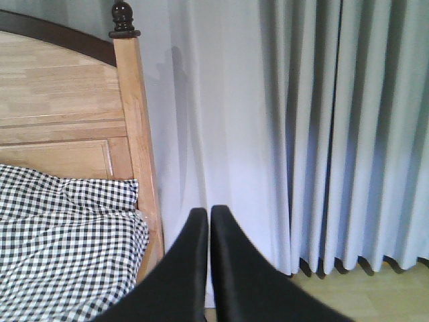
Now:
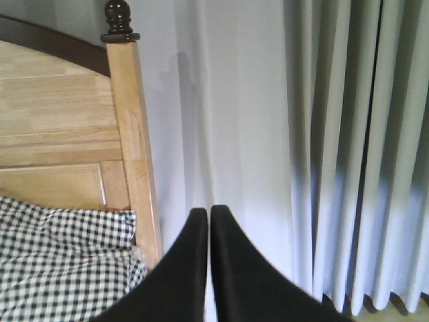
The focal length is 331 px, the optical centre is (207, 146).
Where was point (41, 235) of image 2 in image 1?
[60, 197]
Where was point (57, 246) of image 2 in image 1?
[74, 207]
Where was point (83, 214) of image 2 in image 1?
[94, 182]
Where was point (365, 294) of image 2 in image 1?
[336, 258]
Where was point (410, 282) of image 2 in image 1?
[374, 244]
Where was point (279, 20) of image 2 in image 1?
[256, 19]
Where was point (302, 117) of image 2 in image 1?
[278, 101]
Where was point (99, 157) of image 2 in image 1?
[107, 134]
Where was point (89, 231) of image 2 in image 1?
[99, 196]
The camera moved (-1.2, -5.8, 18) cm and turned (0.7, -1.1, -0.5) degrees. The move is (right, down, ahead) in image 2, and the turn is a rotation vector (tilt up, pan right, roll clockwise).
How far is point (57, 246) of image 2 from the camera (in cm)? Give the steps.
Match in image 1: (74, 207)
Lens distortion: small
Without the rotation = (74, 207) rotated by (-0.7, 1.1, 0.5) degrees = (80, 210)
Parallax in y = 210 - 246 = -36 px
Pixels from centre = 210 - 146 = 64 px
Depth = (focal length * move down - pixels from centre * move ahead) / parallax = (331 * (-5.8) - 64 * 18) / (-36) = (-1919.8 - 1152) / (-36) = -3071.8 / (-36) = 85.3 cm
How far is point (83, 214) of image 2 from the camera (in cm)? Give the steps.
Match in image 1: (94, 182)
Lens distortion: small
Without the rotation = (94, 182) rotated by (-0.7, 1.1, 0.5) degrees = (101, 185)
Parallax in y = 185 - 214 = -29 px
Pixels from centre = 185 - 146 = 39 px
Depth = (focal length * move down - pixels from centre * move ahead) / parallax = (331 * (-5.8) - 39 * 18) / (-29) = (-1919.8 - 702) / (-29) = -2621.8 / (-29) = 90.4 cm
